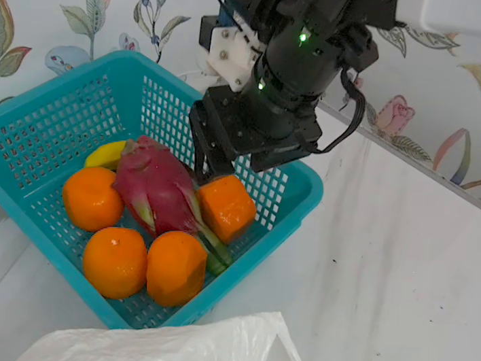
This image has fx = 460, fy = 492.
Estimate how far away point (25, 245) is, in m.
0.558
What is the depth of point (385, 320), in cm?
50.8
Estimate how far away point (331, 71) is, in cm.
32.4
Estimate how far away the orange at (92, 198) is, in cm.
52.7
